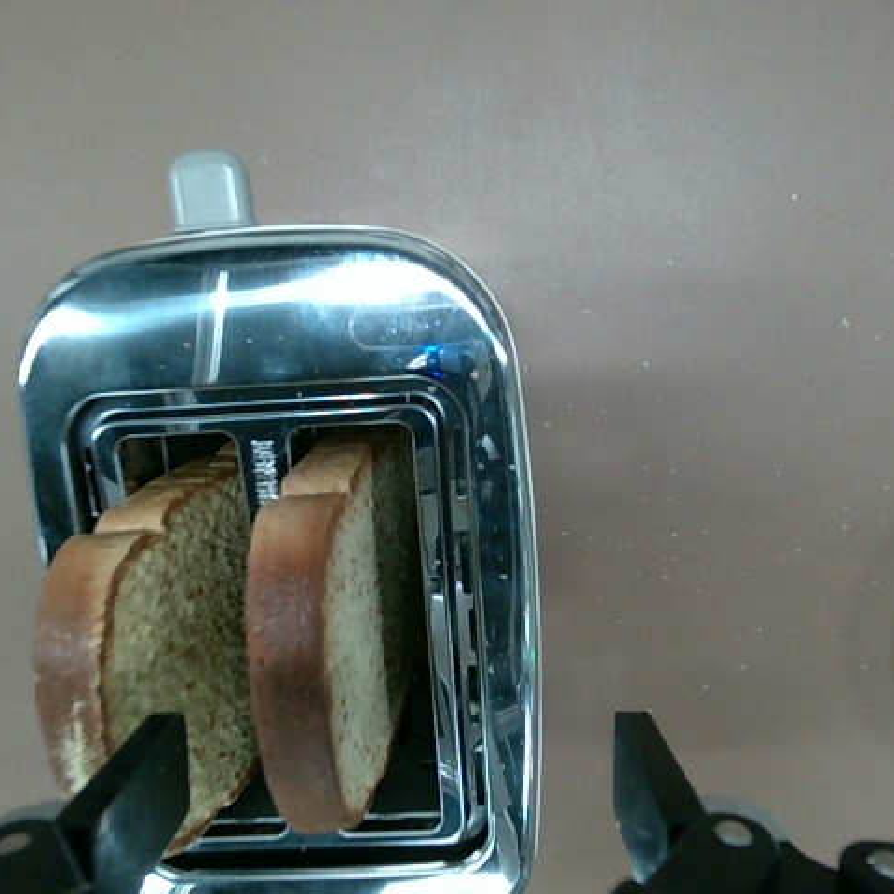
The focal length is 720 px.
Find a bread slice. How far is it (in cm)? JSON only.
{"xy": [334, 595], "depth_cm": 18.4}
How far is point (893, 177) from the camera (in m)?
0.36
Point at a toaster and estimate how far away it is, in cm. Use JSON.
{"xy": [243, 334], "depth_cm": 20.2}
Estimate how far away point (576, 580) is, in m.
0.41
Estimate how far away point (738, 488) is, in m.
0.40
